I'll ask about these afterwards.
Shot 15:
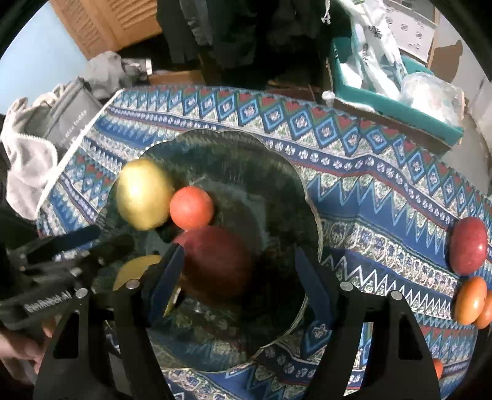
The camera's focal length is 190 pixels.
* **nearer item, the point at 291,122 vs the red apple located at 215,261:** The red apple located at 215,261.
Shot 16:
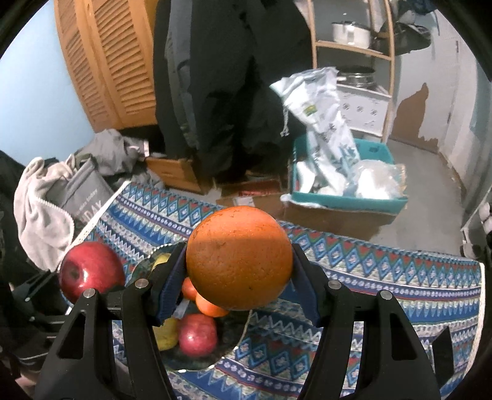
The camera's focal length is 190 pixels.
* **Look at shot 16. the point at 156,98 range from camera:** 22 inches.
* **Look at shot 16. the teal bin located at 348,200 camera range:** 16 inches.
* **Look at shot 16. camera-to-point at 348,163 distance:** 18 inches.
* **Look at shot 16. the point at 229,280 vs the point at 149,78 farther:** The point at 149,78.
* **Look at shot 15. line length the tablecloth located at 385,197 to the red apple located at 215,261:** 7 inches.
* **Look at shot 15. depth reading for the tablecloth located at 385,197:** 6 inches.
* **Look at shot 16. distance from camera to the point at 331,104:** 18 inches.
